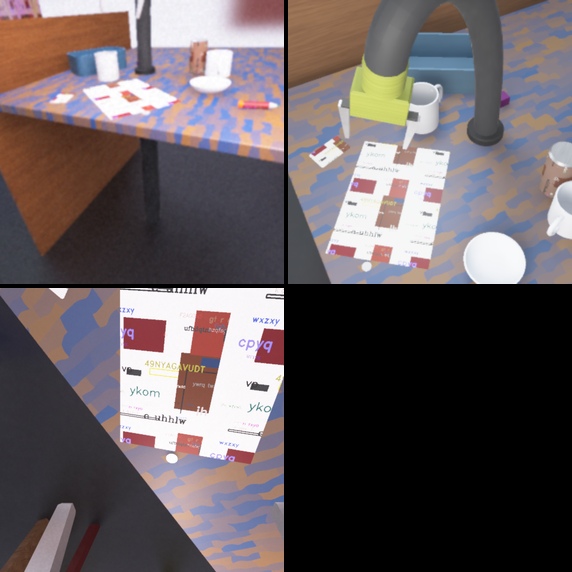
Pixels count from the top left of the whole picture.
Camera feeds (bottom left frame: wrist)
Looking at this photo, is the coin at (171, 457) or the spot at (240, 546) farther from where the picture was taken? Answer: spot at (240, 546)
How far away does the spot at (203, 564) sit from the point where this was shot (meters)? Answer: 1.937
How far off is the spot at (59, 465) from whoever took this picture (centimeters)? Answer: 174.1
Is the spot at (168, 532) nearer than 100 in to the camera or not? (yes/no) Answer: Yes
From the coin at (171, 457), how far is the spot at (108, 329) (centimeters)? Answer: 21.4
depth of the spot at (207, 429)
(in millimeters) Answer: 325
